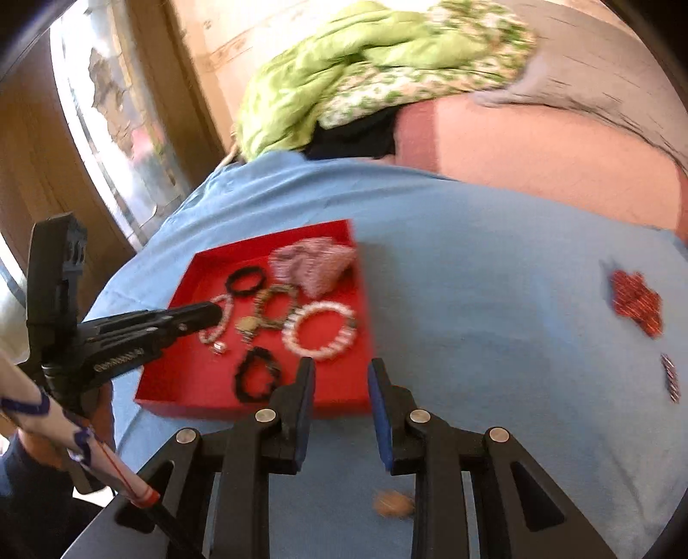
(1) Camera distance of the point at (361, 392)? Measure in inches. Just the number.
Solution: 8.1
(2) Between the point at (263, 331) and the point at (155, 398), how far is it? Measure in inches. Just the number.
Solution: 5.8
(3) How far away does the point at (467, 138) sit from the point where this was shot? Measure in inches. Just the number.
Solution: 16.1
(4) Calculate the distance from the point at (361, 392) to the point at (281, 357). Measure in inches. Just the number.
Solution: 3.4
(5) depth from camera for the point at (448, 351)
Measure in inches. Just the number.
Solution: 8.5
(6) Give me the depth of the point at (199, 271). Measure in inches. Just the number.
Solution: 14.2
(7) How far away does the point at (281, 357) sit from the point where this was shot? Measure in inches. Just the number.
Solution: 9.6
